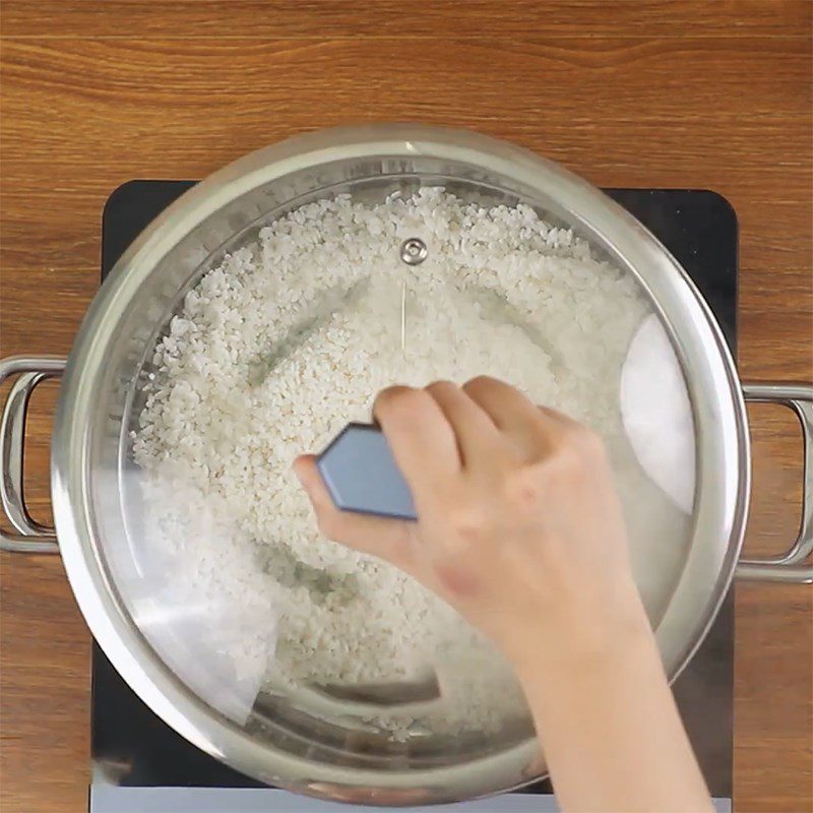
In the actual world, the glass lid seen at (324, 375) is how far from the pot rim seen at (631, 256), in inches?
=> 5.9 inches
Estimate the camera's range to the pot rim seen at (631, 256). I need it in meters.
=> 0.569 meters
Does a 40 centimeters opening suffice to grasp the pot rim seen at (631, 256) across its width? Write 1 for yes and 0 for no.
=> 1
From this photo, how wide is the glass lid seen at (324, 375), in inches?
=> 10.4 inches
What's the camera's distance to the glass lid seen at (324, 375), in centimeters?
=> 63.3 centimeters
